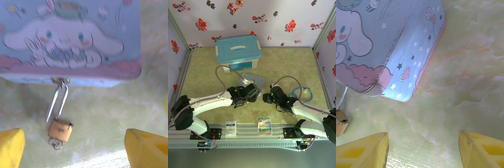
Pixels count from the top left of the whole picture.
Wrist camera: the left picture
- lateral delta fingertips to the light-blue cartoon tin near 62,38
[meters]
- left: 0.014 m
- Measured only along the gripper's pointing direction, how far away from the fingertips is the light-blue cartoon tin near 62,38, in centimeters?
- approx. 8.5 cm
